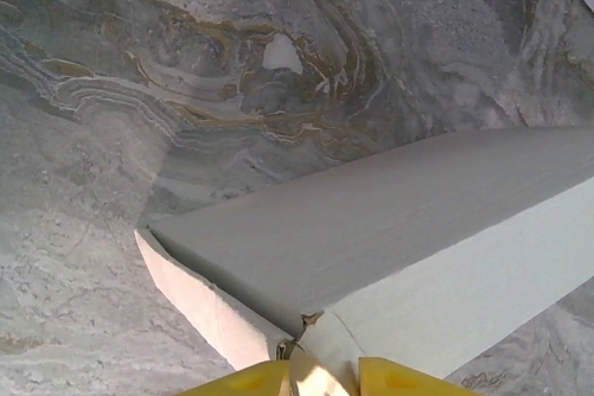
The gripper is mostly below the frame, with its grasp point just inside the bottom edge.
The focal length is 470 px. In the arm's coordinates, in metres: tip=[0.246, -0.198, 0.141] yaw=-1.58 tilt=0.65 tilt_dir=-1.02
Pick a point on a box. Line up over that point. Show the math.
Box: at (438, 234)
Where the gripper would land: (319, 385)
Gap right in the image ≈ 0.046 m
Gap up in the image ≈ 0.024 m
Image right, in the arm's axes = (cos(yaw), sin(yaw)) = (cos(-1.58), sin(-1.58)) = (-0.009, -1.000)
Image up, in the arm's axes = (-sin(yaw), cos(yaw)) = (1.000, -0.009)
Move = gap right * image right + gap up * image up = 0.046 * (-0.009, -1.000) + 0.024 * (1.000, -0.009) = (0.024, -0.046) m
Target = tip + move = (0.246, -0.198) + (0.024, -0.046) = (0.270, -0.244) m
Length of the move = sqrt(0.024^2 + (-0.046)^2) = 0.052 m
Lined up before the move (within 0.02 m)? 0.052 >= 0.02, so no
